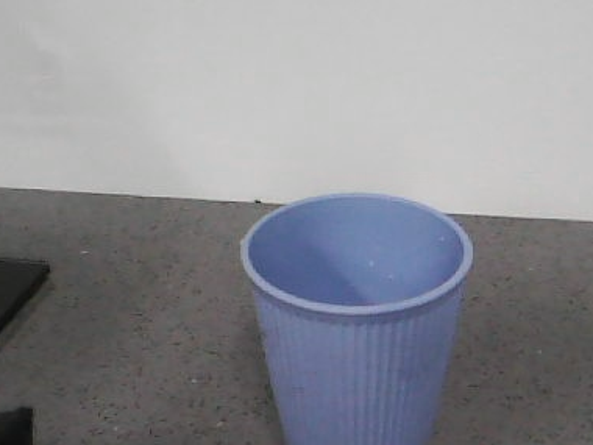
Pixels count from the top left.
Seen from the camera, which is farther off, the point at [581, 3] or the point at [534, 194]? Answer in a sentence.
Answer:
Between the point at [581, 3] and the point at [534, 194], the greater distance from the camera belongs to the point at [534, 194].
How far away from the viewer does the point at [361, 341] sit (meters)? Answer in a sentence.
Answer:
In camera coordinates, the point at [361, 341] has a depth of 0.242m.
Depth comparison between the point at [3, 377] and the point at [559, 191]: which is farther? Answer in a sentence.
Answer:
Between the point at [3, 377] and the point at [559, 191], the object deeper in the scene is the point at [559, 191].
How far off is the point at [3, 377] from the point at [497, 81] (meters)? Answer in a sentence.
Answer:
distance from the point at [497, 81] to the point at [3, 377] is roughly 0.318m
